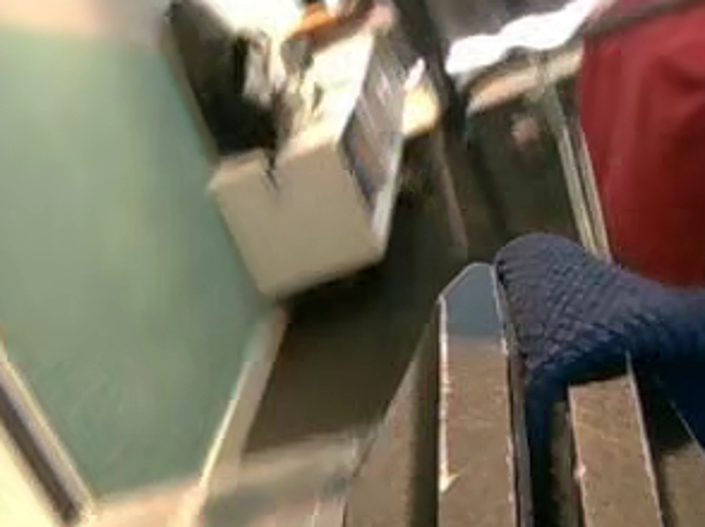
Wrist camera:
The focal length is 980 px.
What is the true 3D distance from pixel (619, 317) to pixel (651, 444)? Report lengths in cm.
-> 1.1 cm
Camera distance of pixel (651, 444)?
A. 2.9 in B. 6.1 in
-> A.
